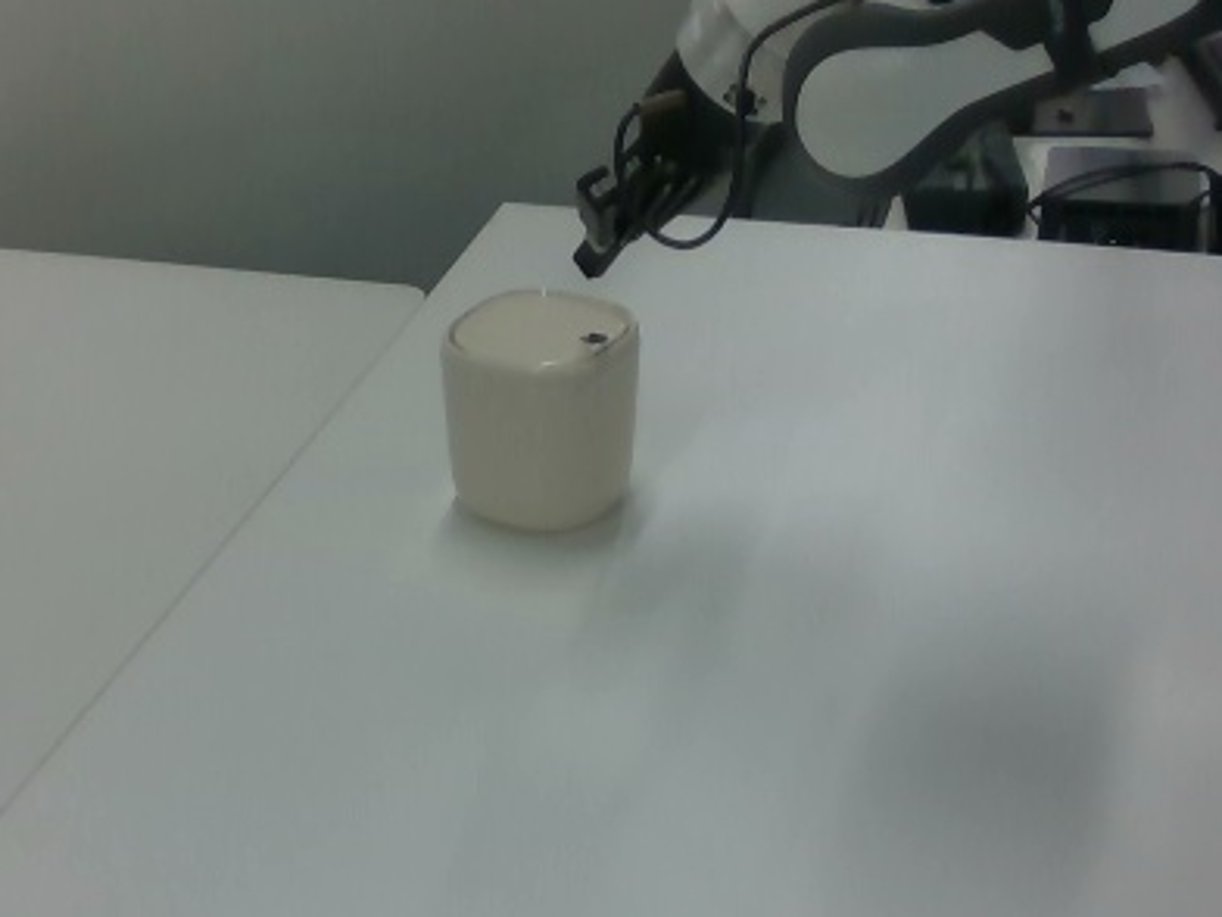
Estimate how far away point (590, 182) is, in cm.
120.1
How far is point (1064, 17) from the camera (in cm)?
93.6
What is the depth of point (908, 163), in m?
1.008
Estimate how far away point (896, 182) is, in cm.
102.3
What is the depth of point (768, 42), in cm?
110.2
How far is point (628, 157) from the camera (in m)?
1.199
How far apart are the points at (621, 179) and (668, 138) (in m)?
0.040
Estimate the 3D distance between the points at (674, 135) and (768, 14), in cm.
10.2
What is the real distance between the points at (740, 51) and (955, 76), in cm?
17.3
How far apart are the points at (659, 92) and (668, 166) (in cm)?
5.1
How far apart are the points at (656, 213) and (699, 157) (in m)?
0.080
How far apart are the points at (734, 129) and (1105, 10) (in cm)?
27.0
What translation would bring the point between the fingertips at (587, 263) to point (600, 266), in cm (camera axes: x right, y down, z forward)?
0.7, 0.6, -1.5
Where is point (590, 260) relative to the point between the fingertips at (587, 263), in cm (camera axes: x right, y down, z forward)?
0.0, 0.3, -2.2
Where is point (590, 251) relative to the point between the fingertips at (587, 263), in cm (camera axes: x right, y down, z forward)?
0.0, -0.2, -2.5
